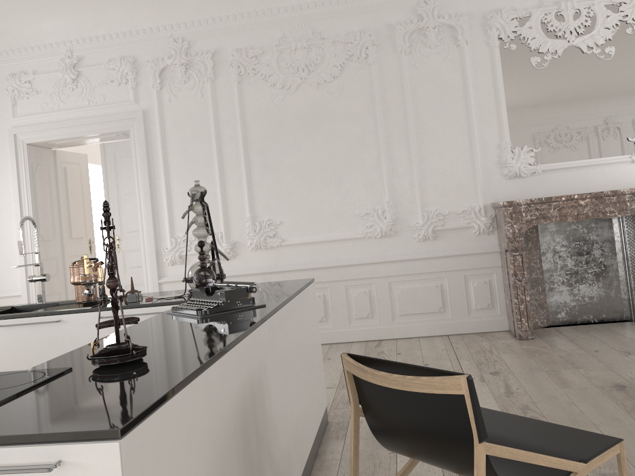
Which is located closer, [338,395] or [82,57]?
[338,395]

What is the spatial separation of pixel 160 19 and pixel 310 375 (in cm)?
451

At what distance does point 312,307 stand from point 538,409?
1459 millimetres

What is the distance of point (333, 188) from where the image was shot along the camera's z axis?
6.04 meters

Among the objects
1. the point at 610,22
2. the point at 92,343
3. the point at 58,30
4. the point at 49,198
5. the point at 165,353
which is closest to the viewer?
the point at 165,353

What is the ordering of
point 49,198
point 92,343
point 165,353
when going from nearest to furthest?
point 165,353 → point 92,343 → point 49,198

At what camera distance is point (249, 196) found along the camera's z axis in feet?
20.1

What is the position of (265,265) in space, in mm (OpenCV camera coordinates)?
(-528, 276, 6159)

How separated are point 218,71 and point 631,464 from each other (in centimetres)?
498

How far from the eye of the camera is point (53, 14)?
6.18m

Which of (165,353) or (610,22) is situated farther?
(610,22)

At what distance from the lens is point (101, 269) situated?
11.8 feet

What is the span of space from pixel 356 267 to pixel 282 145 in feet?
4.76

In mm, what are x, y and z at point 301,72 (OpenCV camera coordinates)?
(-158, -1693, 6014)

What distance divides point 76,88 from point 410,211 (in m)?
3.80

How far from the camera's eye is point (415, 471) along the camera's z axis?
9.66ft

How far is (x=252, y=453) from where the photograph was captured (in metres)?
2.01

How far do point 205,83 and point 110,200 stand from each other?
6.19 feet

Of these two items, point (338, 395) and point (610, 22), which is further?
point (610, 22)

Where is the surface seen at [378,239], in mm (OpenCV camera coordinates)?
(608, 11, 6000)

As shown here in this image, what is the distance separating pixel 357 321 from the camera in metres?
6.06

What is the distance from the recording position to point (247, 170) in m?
6.13

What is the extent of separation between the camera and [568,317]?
19.4 feet
